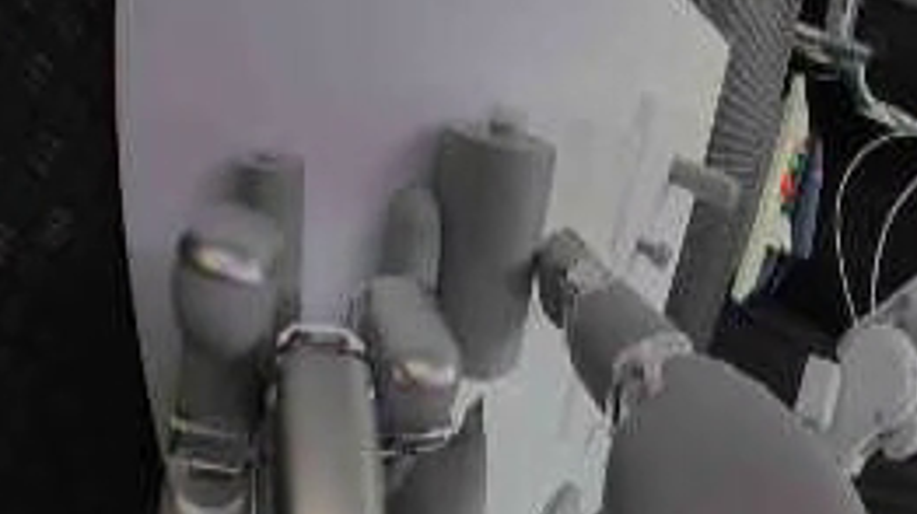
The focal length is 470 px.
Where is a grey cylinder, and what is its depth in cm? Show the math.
Position in the image: (491, 180)
Edges: (442, 248), (537, 248)
Size in the image = 537 - 442 = 95 px
True size ≈ 2.6 cm
Distance from the camera = focal length × true size / size in the image = 470 × 2.6 / 95 = 12.9 cm
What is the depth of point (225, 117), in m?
0.084
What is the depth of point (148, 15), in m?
0.065
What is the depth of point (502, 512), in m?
0.260
